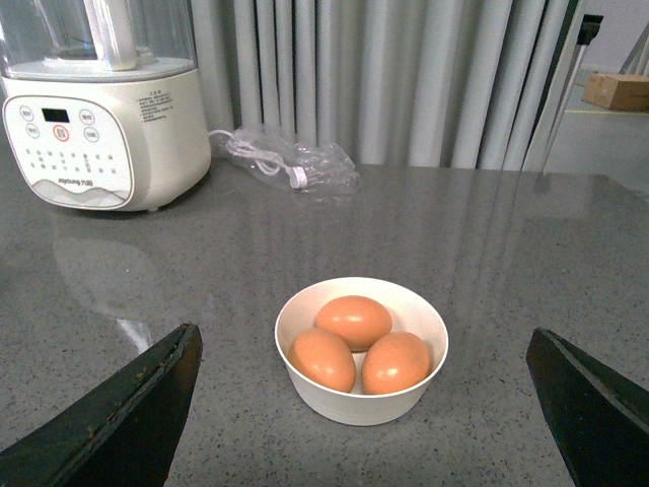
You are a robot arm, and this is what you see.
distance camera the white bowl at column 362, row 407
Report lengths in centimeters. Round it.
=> 24 cm
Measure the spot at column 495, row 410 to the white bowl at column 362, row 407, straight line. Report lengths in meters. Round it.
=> 0.10 m
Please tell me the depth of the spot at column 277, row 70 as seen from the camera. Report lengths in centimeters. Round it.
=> 66 cm
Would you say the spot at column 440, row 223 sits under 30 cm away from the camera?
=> no
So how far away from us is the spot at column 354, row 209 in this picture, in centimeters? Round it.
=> 56 cm
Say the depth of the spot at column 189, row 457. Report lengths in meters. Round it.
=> 0.25 m
